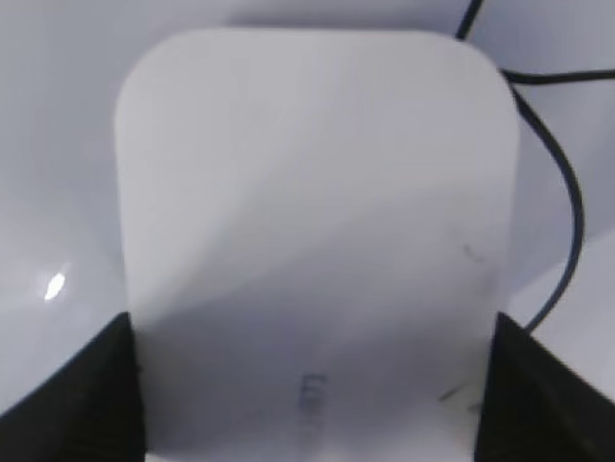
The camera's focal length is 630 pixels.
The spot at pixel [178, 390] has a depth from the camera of 11 centimetres.
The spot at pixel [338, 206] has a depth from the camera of 10 centimetres.
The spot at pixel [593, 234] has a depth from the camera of 13 centimetres.
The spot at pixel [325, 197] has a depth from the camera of 10 centimetres.
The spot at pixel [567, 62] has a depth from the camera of 11 centimetres.
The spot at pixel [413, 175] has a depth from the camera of 10 centimetres.
